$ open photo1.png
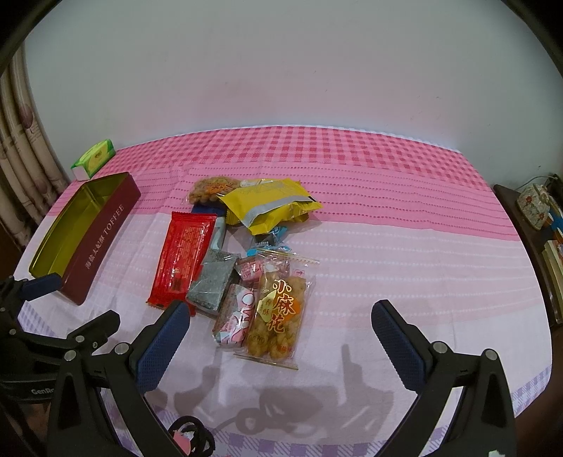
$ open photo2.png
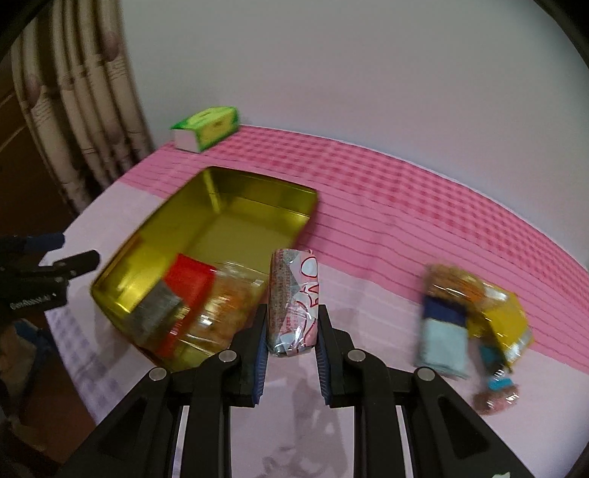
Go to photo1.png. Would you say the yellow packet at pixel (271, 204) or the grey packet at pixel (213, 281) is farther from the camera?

the yellow packet

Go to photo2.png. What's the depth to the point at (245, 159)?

0.401 metres

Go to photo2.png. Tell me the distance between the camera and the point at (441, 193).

0.338 metres

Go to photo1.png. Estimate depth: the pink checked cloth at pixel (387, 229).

0.242 metres

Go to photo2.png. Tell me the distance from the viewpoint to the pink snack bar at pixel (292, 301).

0.097 metres

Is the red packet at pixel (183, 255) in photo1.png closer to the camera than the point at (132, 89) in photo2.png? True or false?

true

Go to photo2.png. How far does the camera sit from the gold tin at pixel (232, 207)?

0.309 metres

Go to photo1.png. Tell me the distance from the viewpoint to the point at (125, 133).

0.478 metres

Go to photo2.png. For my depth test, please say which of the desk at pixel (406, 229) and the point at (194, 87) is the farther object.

the point at (194, 87)

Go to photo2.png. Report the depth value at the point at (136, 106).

0.626 metres

